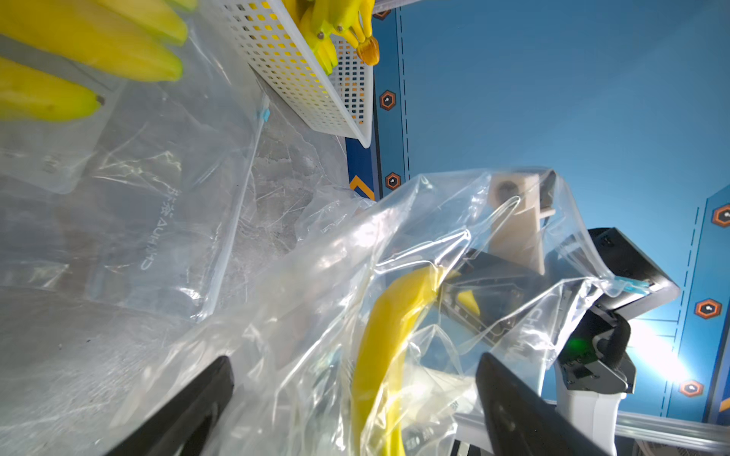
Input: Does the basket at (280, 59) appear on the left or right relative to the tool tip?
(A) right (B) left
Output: B
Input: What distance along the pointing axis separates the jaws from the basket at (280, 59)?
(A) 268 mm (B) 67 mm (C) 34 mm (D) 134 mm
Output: A
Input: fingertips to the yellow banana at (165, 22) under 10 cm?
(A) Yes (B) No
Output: B
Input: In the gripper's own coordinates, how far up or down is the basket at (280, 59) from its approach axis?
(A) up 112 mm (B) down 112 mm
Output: A
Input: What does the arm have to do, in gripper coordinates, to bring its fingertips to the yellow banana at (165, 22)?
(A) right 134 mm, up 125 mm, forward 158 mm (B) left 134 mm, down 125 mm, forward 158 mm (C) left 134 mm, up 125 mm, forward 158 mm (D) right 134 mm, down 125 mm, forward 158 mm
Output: C
